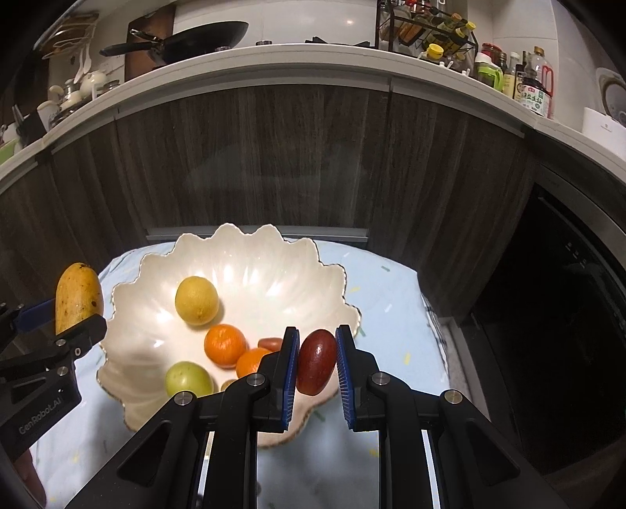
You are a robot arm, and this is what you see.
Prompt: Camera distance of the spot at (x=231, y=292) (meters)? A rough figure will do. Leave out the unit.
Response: 0.30

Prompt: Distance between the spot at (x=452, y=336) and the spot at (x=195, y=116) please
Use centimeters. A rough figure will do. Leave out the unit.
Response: 101

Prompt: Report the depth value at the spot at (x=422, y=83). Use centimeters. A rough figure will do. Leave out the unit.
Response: 31

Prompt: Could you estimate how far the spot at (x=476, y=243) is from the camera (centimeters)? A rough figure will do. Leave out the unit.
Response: 55

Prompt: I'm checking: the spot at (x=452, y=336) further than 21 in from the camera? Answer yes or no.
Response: Yes.

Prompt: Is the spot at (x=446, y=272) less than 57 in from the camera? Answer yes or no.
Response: Yes.

